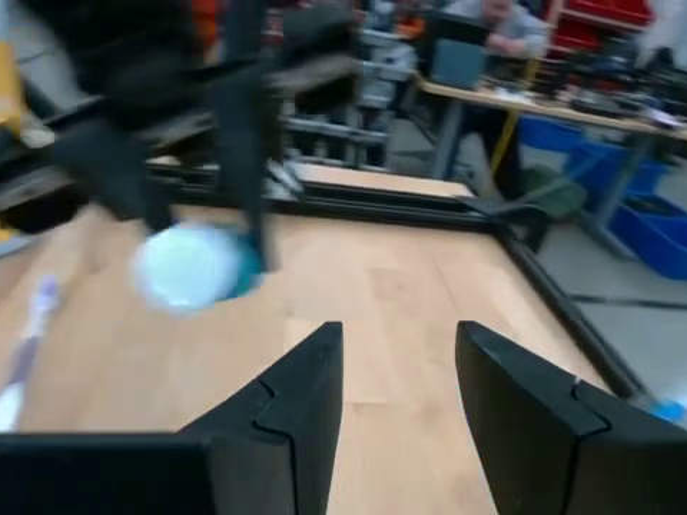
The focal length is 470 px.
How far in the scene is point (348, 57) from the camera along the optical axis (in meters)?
0.21

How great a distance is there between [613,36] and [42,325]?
14.926ft

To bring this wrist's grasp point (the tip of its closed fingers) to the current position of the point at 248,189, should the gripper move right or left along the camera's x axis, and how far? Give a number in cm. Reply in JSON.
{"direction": "left", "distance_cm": 5.1}

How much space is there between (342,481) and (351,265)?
10.48 inches

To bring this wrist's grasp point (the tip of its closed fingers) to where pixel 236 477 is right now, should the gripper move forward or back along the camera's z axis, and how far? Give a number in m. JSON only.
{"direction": "back", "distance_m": 0.070}

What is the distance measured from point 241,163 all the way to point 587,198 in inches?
127.03

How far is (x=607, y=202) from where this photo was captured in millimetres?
2770

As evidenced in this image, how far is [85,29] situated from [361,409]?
11.61 inches

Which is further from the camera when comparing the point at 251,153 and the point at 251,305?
the point at 251,305

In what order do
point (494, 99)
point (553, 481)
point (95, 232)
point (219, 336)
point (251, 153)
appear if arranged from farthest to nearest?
point (494, 99)
point (95, 232)
point (219, 336)
point (251, 153)
point (553, 481)

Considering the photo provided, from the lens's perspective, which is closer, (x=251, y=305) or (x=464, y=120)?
(x=251, y=305)

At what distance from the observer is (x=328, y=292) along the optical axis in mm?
478

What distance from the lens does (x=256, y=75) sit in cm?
18.9

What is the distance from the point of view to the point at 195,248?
0.397 ft

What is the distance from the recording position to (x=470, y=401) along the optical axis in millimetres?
95

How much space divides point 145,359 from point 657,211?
3.36 m

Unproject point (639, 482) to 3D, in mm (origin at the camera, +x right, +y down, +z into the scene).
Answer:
(31, 23, 47)

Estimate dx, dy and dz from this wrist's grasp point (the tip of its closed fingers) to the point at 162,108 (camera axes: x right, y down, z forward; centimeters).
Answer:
(-9.2, -8.4, 9.4)

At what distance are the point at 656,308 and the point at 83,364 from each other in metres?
2.59

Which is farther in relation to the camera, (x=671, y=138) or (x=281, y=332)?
(x=671, y=138)

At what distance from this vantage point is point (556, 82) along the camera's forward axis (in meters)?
2.30

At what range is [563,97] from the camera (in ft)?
7.59

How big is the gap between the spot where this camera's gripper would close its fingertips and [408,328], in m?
0.35

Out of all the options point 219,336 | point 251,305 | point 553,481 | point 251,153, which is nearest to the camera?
point 553,481

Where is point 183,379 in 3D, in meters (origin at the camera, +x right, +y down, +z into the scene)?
(-0.121, 0.093, 0.352)

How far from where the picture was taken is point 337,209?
0.62 m

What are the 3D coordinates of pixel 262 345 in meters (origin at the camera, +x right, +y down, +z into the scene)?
(-0.069, 0.075, 0.397)
